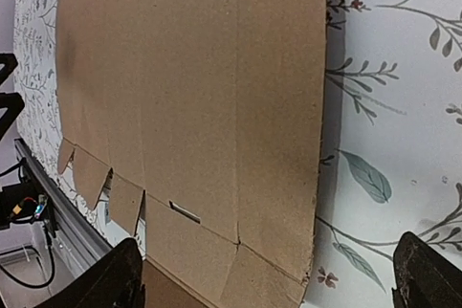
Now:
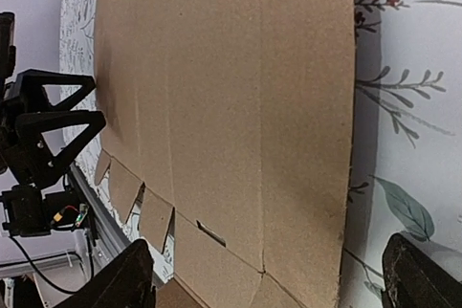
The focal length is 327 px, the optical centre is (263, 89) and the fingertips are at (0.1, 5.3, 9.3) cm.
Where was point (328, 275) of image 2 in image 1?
[303, 236]
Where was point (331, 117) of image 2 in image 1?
[304, 99]
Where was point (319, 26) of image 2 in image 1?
[294, 23]
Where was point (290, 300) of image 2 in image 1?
[266, 265]
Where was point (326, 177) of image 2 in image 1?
[300, 150]
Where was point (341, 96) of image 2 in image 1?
[313, 82]
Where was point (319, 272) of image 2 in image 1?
[294, 235]
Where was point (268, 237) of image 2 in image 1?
[243, 210]
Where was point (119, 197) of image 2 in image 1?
[85, 185]
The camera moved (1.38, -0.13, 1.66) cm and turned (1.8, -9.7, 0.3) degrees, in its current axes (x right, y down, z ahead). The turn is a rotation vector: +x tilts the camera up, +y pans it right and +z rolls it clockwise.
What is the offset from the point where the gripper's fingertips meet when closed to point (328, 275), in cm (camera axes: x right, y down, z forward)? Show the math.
Match in image 1: (303, 236)
Lens distortion: too large to triangulate
Estimated depth ~ 10.0 cm
Right of the camera ~ 2.3 cm
Down from the camera ~ 6.5 cm
Offset = (right, down, depth) - fingertips = (2.3, 6.5, 10.0) - (0.1, 5.3, 9.3) = (2.2, 1.2, 0.7) cm
Between the fingers? maybe
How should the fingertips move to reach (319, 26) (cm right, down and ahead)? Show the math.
Match in image 1: (294, 23)
Lens distortion: small
Corrected for the turn = (294, 23) rotated by (-1.8, 9.7, -0.3) degrees = (351, 31)
Parallax in x = 351 - 319 = 32 px
Pixels from centre = 351 - 263 = 88 px
Depth = (focal length * move right - pixels from centre * move ahead) / parallax = (327 * 1.38 - 88 * 1.66) / 32 = (451.26 - 146.08) / 32 = 305.18 / 32 = 9.5 cm
Right of the camera = (x - centre x) * depth / focal length = (319 - 263) * 9.5 / 327 = 1.6 cm
Down from the camera = (y - centre y) * depth / focal length = (26 - 89) * 9.5 / 327 = -1.8 cm
Offset = (right, down, depth) - fingertips = (1.6, -1.8, 9.5) - (0.1, 5.3, 9.3) = (1.5, -7.1, 0.2) cm
Between the fingers? no
